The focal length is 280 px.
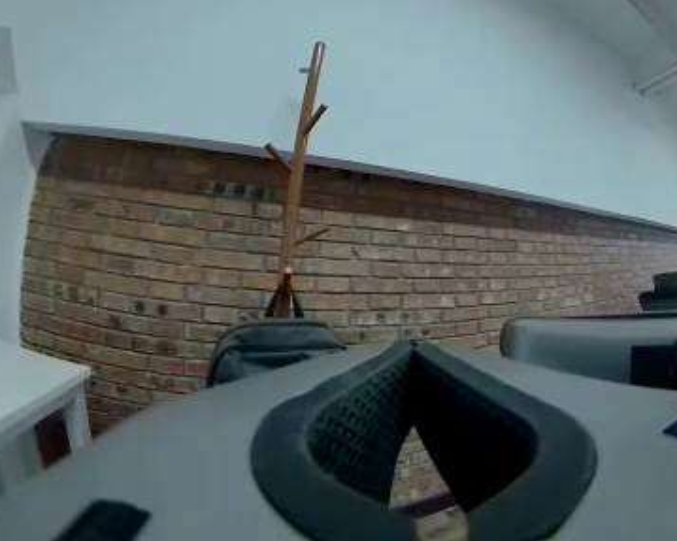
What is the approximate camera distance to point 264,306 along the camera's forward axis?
3.185 feet

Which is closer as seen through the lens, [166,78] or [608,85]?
[166,78]

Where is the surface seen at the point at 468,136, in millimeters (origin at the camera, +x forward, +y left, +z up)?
(957, -502, 523)

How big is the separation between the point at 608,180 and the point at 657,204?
2.863 feet

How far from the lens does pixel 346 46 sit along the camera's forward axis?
33.71 inches

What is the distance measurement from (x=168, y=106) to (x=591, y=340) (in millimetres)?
1058

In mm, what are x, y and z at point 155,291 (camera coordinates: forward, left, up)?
(905, 590, -84)

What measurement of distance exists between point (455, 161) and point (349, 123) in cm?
42.2

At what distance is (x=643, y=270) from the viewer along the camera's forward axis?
4.721 ft

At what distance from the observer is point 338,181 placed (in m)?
1.012

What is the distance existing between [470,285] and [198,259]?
40.03 inches

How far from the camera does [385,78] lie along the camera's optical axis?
2.917ft

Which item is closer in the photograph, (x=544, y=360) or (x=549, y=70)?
(x=544, y=360)

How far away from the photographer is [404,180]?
1.059 m

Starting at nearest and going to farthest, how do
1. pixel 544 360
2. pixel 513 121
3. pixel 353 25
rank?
pixel 544 360 → pixel 353 25 → pixel 513 121

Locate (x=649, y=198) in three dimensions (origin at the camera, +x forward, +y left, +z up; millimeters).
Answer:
(1295, -2283, 418)

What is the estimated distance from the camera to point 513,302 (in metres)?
1.163

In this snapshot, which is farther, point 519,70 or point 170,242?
point 519,70

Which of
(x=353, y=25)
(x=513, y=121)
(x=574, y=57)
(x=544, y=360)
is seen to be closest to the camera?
(x=544, y=360)

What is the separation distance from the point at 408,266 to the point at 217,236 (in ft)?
2.212

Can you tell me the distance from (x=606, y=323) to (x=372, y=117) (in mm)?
973

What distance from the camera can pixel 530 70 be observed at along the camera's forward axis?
1041mm

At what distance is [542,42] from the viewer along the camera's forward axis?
1.070 meters
